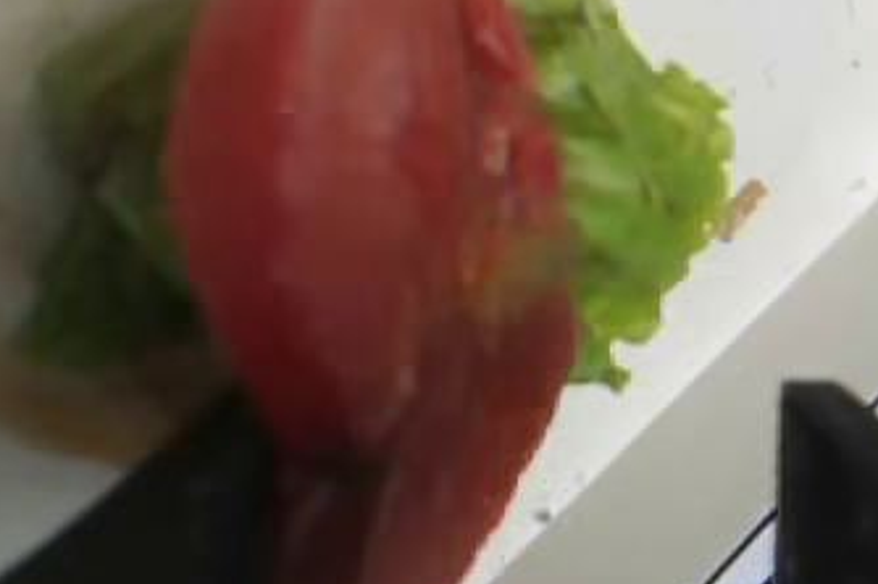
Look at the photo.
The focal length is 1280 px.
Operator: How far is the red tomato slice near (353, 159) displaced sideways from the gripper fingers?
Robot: left by 14 mm
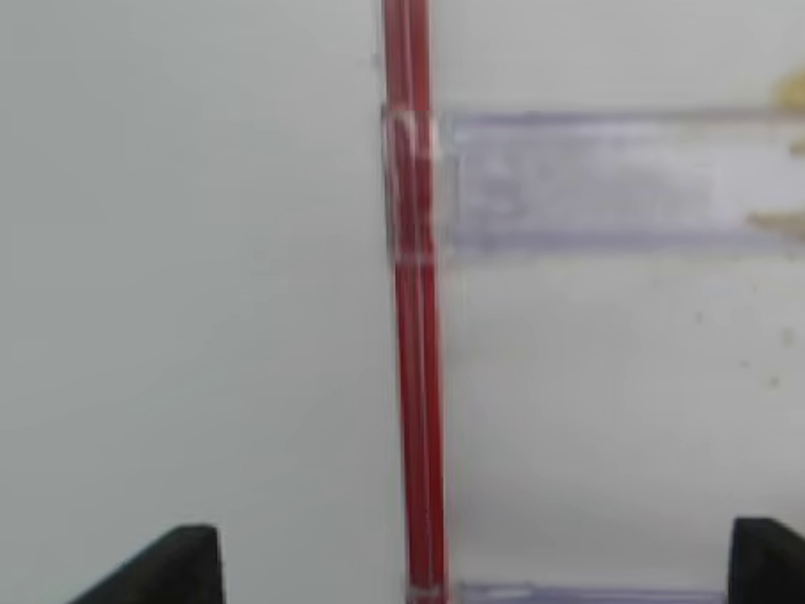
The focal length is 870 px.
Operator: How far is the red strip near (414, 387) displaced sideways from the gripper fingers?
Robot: left by 15 mm
